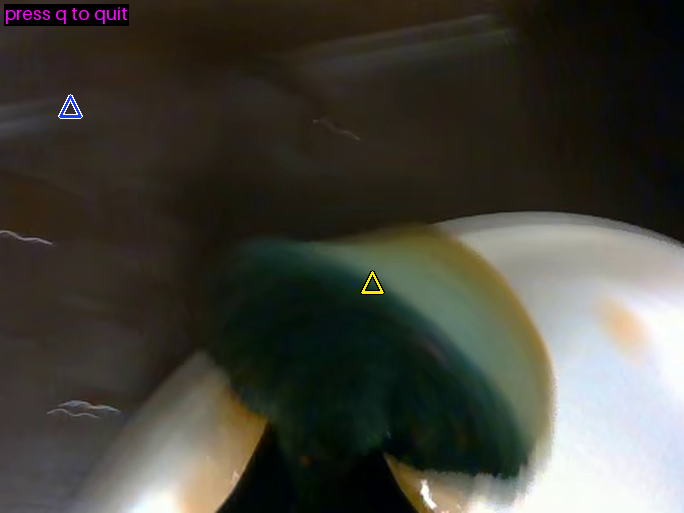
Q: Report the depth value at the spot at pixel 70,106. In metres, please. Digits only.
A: 0.086
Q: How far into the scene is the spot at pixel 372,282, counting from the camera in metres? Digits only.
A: 0.093
